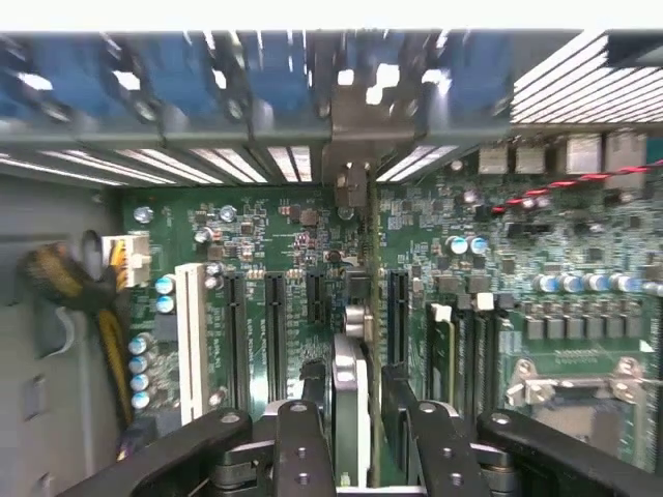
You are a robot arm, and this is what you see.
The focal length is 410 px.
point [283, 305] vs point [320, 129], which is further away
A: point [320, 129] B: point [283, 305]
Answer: B
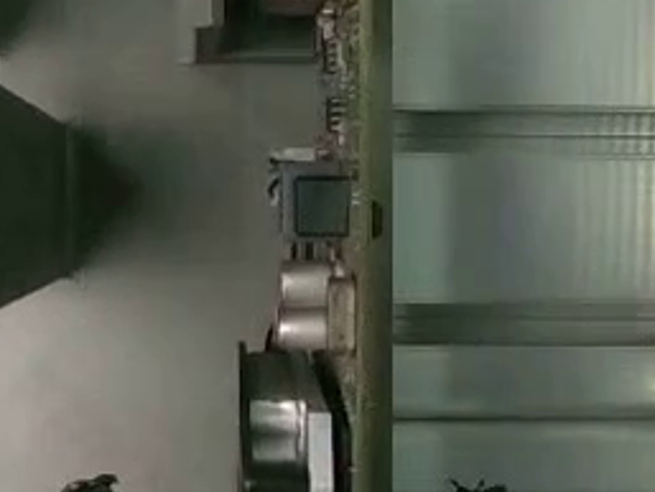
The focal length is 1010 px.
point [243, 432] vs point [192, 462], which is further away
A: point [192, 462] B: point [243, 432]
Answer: A
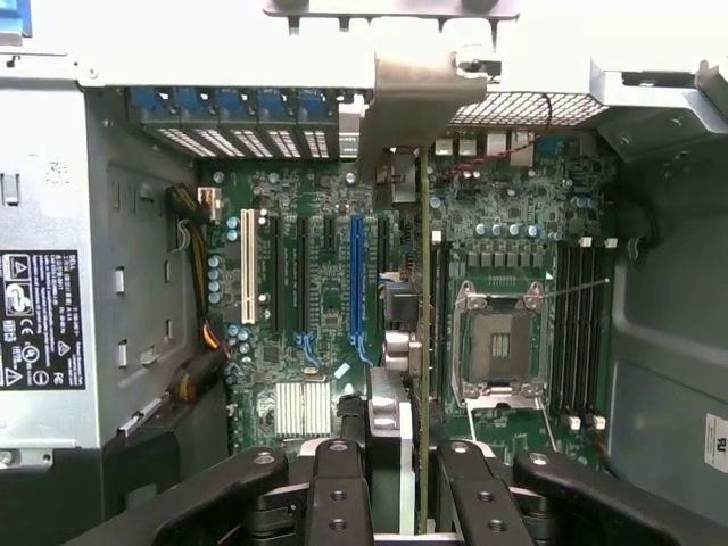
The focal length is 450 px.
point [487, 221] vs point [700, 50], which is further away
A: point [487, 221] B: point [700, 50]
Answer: A
